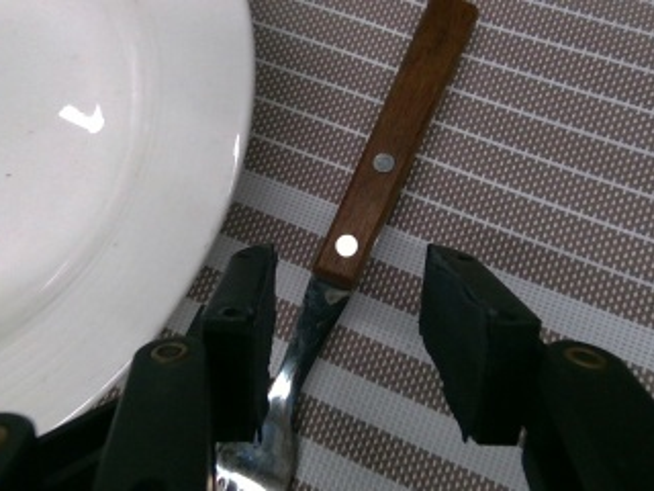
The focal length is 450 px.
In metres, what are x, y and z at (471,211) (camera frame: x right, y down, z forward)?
(0.045, -0.010, 0.140)

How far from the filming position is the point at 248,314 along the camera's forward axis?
2.87 inches

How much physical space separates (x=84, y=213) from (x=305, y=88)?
0.084 metres

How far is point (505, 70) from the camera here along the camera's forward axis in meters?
0.149

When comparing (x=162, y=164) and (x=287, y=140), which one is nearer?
(x=162, y=164)

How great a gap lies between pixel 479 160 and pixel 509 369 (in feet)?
0.289

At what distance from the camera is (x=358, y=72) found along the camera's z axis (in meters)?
0.151

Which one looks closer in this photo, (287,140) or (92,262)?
(92,262)

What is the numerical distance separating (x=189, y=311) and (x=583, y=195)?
0.417 feet

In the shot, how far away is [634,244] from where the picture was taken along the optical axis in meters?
0.136

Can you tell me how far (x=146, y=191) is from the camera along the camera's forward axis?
4.77 inches

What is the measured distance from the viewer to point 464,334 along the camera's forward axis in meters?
0.078

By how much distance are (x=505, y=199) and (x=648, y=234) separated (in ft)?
0.138

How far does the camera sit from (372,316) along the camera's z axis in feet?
0.448

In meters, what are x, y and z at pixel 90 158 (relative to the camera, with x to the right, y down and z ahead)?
(-0.078, -0.029, 0.143)

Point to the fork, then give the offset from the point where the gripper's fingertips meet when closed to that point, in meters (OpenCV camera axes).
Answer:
(372,174), offset (0.010, -0.028, 0.021)

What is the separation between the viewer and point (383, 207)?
0.432ft

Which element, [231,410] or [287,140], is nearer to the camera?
[231,410]
